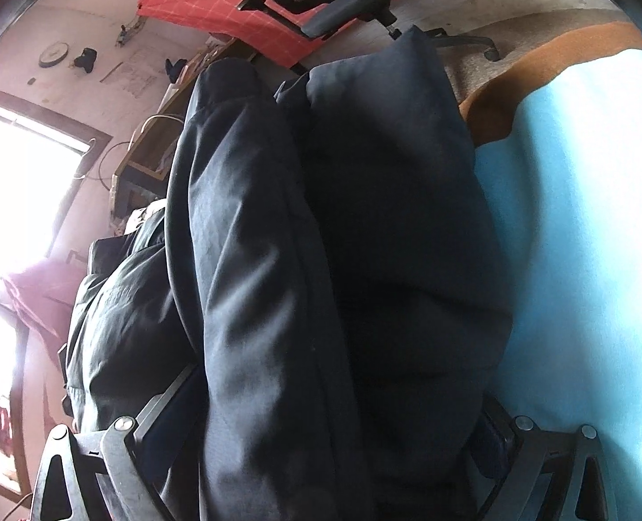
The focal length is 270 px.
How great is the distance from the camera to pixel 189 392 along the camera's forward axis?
0.083 meters

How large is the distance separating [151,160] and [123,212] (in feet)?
0.819

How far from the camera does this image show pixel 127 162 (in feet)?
1.980

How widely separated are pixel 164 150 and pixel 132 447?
0.885m

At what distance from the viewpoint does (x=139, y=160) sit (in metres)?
0.642

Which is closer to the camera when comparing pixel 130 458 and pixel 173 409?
pixel 130 458

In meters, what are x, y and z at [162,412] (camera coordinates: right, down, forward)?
(-0.050, 0.046, 0.065)

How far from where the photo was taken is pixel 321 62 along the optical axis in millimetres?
1202

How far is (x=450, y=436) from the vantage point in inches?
2.26

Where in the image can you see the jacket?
(329,246)

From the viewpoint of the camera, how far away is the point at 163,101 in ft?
2.795

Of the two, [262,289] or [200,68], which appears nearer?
[262,289]

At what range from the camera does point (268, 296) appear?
60 mm

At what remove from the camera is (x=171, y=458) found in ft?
0.200

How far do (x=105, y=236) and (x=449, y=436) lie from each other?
115.1cm

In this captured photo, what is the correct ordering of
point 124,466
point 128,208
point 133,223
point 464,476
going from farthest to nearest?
point 128,208, point 133,223, point 464,476, point 124,466

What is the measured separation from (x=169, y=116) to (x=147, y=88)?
621 mm

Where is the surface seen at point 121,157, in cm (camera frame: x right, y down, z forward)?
(-84.1, -46.1, 86.7)
